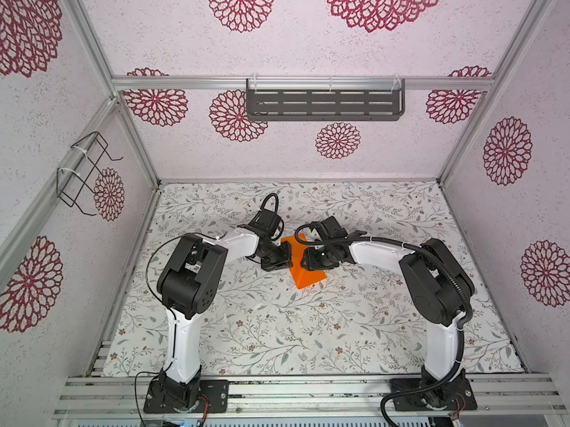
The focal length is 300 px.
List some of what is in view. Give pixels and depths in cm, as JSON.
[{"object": "aluminium front rail frame", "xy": [107, 396], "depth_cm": 77.0}]
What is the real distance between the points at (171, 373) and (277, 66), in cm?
86.0
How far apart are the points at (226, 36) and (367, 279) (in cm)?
83.3
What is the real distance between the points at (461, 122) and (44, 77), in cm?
124.4
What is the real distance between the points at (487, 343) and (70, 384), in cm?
112.0
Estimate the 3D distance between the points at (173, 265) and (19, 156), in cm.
41.8
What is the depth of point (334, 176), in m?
1.271
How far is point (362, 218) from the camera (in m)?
1.118
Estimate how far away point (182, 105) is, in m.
1.022
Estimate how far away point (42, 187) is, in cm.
70.4
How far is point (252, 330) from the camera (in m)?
0.860
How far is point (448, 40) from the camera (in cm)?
87.3
